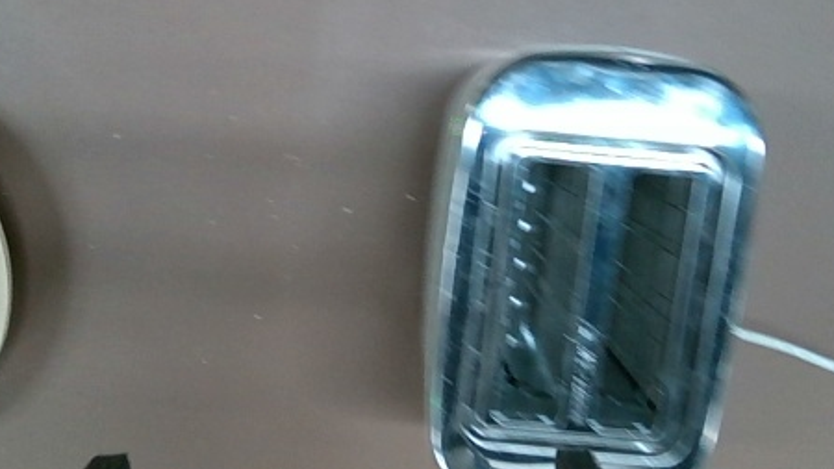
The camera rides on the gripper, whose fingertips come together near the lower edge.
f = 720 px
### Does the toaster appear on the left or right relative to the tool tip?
right

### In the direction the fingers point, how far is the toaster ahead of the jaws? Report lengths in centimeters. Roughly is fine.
20 cm

